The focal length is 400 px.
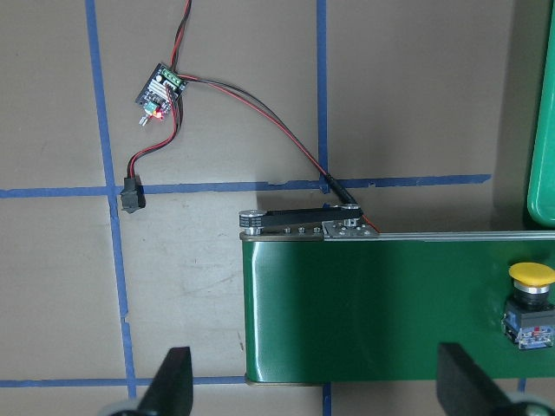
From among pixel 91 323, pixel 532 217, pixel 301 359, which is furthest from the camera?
pixel 91 323

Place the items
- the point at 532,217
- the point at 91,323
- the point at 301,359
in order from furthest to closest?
the point at 91,323 > the point at 532,217 > the point at 301,359

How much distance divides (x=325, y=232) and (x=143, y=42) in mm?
274

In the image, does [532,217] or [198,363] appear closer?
[532,217]

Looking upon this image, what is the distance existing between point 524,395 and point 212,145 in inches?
19.06

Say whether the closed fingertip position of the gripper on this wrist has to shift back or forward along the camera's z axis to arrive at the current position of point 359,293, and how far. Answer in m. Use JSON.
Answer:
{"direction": "forward", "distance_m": 0.233}

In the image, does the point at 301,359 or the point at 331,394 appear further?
the point at 331,394

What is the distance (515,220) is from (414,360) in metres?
0.198

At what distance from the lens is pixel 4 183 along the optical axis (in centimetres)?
44.9

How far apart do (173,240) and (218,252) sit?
0.053 metres

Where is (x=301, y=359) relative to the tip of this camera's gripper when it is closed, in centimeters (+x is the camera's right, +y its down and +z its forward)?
(0.9, 9.4, 24.6)

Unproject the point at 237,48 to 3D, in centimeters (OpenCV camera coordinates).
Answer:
(-4.5, -16.9, 42.2)

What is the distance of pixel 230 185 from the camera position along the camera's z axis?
0.449 m

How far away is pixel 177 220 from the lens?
0.457m

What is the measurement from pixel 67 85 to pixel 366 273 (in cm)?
37.0

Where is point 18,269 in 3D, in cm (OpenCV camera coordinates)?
(-30.5, 7.1, 46.8)

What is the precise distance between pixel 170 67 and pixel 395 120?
0.807ft

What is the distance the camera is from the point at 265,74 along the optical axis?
1.402 feet

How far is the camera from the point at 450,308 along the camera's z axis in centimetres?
39.7

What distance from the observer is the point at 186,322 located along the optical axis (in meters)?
0.480

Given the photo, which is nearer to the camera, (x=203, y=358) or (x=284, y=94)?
(x=284, y=94)

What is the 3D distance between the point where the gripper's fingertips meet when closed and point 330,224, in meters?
0.258

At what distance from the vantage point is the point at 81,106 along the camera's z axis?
1.423ft

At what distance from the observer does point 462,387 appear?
0.407 ft

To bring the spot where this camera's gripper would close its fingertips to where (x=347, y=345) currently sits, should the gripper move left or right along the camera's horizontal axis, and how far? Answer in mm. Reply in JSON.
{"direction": "right", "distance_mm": 55}

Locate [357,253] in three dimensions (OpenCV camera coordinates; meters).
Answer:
(0.075, 0.042, 0.387)

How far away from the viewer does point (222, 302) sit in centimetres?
47.5
